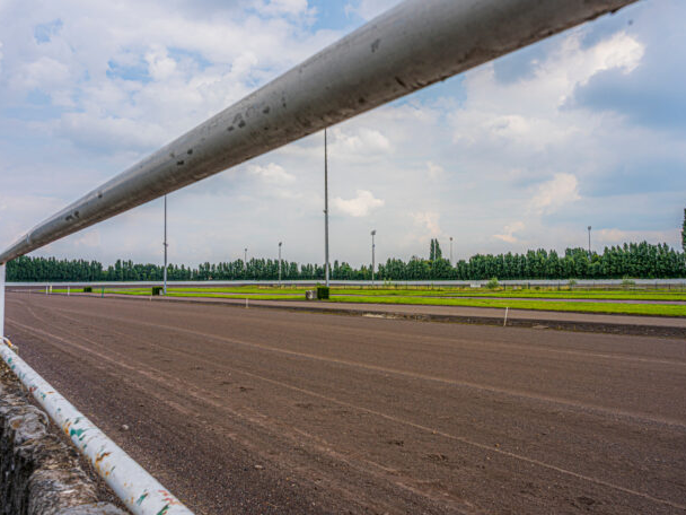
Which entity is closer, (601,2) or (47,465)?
(601,2)

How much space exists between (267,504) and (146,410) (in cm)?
314

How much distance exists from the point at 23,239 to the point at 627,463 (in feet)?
16.9

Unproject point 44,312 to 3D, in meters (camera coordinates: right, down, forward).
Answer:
(-13.73, 2.53, 23.62)

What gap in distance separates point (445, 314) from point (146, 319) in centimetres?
1150

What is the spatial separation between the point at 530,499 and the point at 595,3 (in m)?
3.86

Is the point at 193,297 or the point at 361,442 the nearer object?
the point at 361,442

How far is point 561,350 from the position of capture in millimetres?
10353

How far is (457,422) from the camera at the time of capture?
545cm

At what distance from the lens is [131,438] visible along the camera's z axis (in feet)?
17.1

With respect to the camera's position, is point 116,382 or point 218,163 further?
point 116,382

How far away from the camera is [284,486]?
3.97m

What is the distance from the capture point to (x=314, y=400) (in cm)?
650

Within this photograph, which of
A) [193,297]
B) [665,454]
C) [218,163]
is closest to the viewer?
[218,163]

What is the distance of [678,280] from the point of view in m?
55.6

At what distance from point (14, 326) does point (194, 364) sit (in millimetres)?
10843

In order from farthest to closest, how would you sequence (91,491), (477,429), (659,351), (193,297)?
(193,297)
(659,351)
(477,429)
(91,491)

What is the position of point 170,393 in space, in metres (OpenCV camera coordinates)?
(-2.39, 1.90, 7.01)

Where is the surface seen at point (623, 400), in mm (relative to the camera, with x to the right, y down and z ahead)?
(3731, 1898, 6252)

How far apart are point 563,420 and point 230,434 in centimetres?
371

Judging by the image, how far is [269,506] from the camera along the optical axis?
12.1 ft

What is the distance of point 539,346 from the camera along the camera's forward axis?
11017 mm

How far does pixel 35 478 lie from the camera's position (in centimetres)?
188
